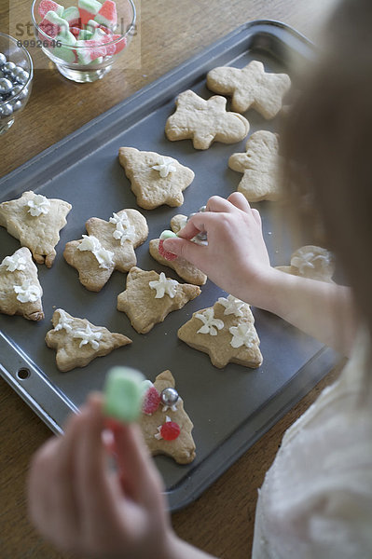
am i right that the candy held in hand @ (x=123, y=394) is further from camera than the spot at pixel (x=45, y=35)
(yes/no) Answer: No.
Is the christmas tree shaped cookie @ (x=167, y=421) set back farther from the camera than the spot at pixel (x=176, y=201)? (yes/no) Answer: No.
does the spot at pixel (x=280, y=404) exceed 30 cm in distance from the camera
(yes/no) Answer: Yes.
Report the depth value at the spot at pixel (x=217, y=138). Measure in centimeters. A rough figure will do. Answer: About 92 cm.
